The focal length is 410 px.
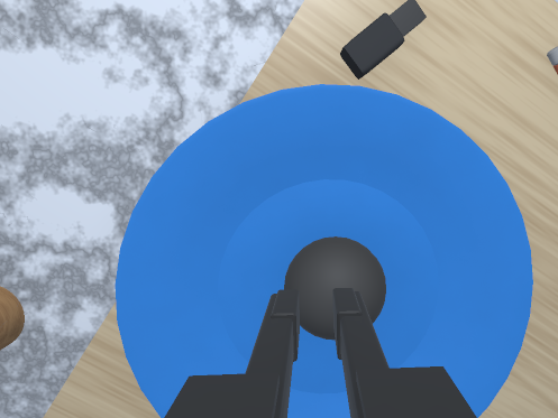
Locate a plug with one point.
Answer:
[381,38]

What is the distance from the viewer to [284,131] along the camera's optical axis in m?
0.235

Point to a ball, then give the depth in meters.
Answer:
(331,272), 0.201 meters

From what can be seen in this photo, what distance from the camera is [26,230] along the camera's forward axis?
0.263 metres

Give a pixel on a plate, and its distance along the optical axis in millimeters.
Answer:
(305, 192), 250 millimeters

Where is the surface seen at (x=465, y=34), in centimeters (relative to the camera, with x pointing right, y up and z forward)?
(11.4, 10.6, 24.1)

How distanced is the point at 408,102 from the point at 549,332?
187mm

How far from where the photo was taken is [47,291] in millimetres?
267

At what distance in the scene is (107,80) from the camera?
25.3 centimetres

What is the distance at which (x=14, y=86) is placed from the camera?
255 mm

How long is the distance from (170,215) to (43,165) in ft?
0.270

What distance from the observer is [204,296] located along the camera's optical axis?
10.06 inches

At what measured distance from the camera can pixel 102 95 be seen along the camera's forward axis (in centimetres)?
25.4

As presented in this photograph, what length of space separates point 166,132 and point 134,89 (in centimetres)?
3.0

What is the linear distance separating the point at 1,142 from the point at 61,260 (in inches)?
2.90

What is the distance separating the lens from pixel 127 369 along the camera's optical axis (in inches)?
10.57

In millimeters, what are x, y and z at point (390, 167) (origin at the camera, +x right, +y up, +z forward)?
(68, 25, 242)
